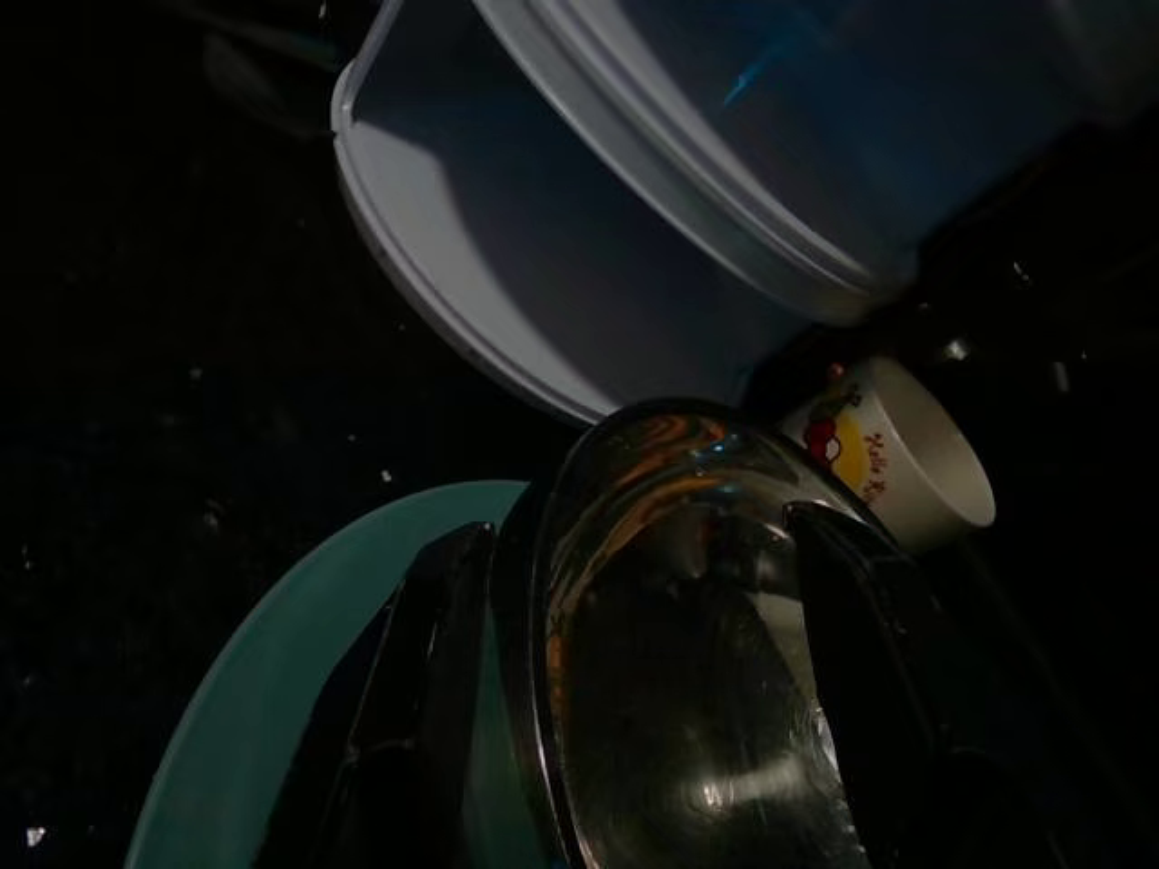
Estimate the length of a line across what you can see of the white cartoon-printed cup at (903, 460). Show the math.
Physical size ≈ 9.0 cm
Edge pixels: (829, 386), (971, 528)
Apparent size = √((971 − 829)² + (528 − 386)²) = 201 px
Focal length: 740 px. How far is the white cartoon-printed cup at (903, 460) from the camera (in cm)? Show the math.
Depth = focal length × physical size ÷ apparent size = 740 × 9.0 ÷ 201 = 33.1 cm
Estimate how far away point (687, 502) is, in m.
0.172
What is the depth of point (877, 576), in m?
0.089
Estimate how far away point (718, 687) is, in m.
0.171
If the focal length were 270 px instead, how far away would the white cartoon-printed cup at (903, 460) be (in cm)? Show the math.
Depth = focal length × physical size ÷ apparent size = 270 × 9.0 ÷ 201 = 12.1 cm
